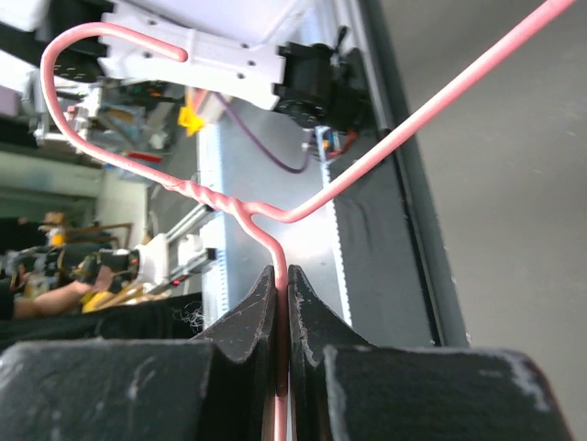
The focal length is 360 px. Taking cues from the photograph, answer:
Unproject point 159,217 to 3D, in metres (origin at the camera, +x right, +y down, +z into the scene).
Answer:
(-1.391, -0.065, 3.716)

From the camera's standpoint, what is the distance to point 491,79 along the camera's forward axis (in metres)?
0.378

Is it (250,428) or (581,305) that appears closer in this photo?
(250,428)

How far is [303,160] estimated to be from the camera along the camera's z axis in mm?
621

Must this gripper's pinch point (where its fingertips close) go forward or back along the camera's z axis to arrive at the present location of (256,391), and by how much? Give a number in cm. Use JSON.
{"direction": "back", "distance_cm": 10.0}

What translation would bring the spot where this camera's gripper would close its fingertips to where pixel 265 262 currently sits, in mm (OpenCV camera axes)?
(-49, 53, 531)

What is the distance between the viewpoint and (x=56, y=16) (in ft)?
1.097

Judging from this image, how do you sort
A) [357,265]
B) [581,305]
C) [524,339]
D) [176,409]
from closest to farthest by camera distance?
1. [176,409]
2. [581,305]
3. [524,339]
4. [357,265]

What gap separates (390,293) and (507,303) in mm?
136

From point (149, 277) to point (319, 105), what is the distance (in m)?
0.775

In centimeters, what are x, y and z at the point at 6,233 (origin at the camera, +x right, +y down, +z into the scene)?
(-296.3, 10.6, 367.2)

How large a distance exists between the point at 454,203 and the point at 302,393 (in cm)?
39.4

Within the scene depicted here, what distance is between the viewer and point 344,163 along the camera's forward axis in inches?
21.01

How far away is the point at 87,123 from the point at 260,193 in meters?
2.859

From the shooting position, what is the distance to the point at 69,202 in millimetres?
4986

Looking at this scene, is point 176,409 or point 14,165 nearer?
point 176,409

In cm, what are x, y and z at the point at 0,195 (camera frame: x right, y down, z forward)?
(-374.1, -36.1, 453.5)

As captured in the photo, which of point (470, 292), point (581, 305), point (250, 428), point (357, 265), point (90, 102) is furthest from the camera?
point (90, 102)

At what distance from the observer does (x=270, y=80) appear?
16.32 inches

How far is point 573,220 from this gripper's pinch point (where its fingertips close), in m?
0.295

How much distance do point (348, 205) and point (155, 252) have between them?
0.706 m

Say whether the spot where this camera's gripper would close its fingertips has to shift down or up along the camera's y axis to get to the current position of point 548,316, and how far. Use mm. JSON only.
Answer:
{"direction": "down", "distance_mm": 62}

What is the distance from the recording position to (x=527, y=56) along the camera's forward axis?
0.350 metres

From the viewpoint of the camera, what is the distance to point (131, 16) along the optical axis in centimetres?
37.3

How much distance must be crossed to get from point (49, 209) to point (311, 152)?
5397 millimetres

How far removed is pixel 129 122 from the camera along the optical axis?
3587 millimetres

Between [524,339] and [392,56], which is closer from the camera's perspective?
[524,339]
